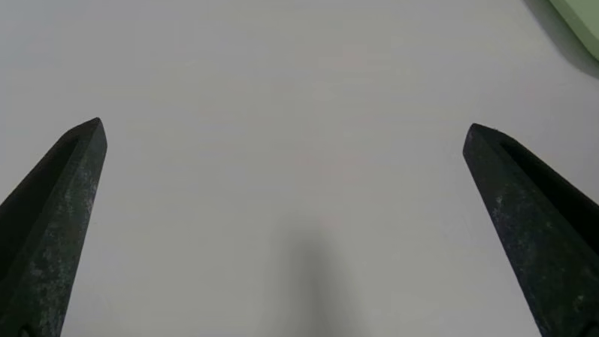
The real-world distance between the spot at (x=342, y=171) and the spot at (x=25, y=67) is approximately 8 inches.
In this image, the depth of the spot at (x=342, y=171) is roughly 9 inches.
In the comparison between the spot at (x=552, y=23) and the spot at (x=375, y=194), the closer to the camera is the spot at (x=375, y=194).
Relative to the camera, the spot at (x=60, y=119) sits at a depth of 9 inches.
The photo places the spot at (x=87, y=118) at a depth of 9 inches.
The depth of the spot at (x=34, y=125) is 9 inches.
The spot at (x=25, y=67) sits 10 inches from the camera.
From the spot at (x=552, y=23) to the spot at (x=375, y=194) it is 7 inches.
